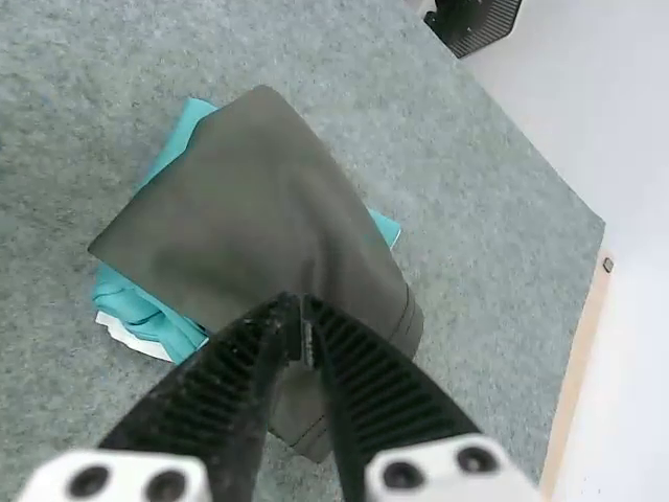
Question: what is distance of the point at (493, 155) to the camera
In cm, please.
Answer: 44.0 centimetres

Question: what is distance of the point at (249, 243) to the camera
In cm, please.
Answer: 23.6 centimetres

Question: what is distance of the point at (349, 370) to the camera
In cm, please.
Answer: 10.3 centimetres

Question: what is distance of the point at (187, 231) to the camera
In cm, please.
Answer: 22.2 centimetres

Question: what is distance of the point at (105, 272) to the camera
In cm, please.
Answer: 22.5 centimetres

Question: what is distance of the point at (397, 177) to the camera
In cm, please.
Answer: 38.0 centimetres

